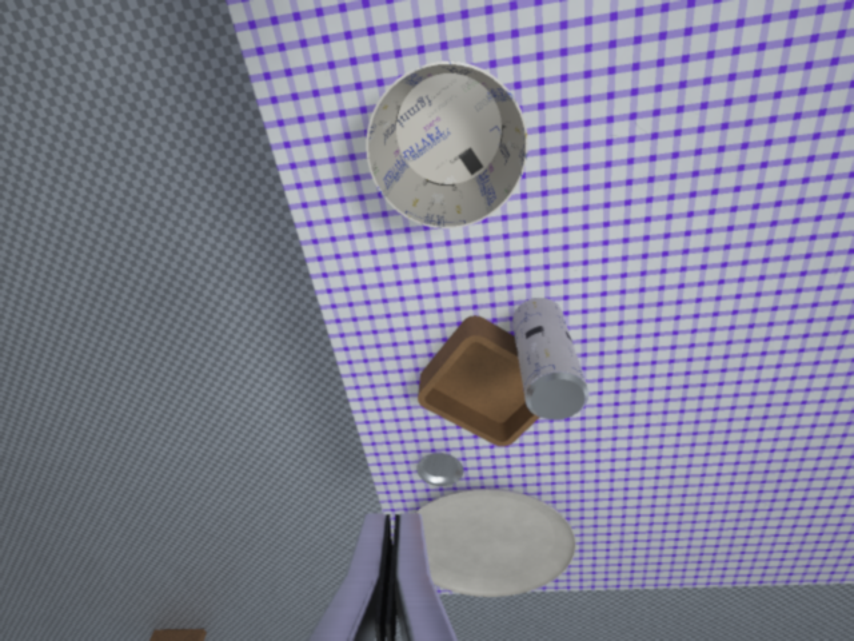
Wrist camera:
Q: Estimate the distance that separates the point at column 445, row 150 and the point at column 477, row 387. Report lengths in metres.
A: 0.270
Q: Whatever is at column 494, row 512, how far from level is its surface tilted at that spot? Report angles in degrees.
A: 0
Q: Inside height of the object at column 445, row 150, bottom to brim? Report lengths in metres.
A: 0.074
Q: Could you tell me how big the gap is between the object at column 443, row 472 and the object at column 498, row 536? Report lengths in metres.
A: 0.012
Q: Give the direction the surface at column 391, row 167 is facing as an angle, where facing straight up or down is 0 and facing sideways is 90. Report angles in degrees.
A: 79
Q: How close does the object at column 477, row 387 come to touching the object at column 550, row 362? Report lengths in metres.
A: 0.006
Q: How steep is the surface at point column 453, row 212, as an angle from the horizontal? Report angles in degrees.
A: 82
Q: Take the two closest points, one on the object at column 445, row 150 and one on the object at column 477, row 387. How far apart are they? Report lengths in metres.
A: 0.134
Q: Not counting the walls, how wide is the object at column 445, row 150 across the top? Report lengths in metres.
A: 0.118
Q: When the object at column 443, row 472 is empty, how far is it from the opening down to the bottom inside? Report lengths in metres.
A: 0.008
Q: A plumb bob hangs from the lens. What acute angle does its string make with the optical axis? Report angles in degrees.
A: 32
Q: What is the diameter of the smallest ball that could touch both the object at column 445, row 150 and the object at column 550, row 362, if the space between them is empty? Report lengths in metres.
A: 0.126
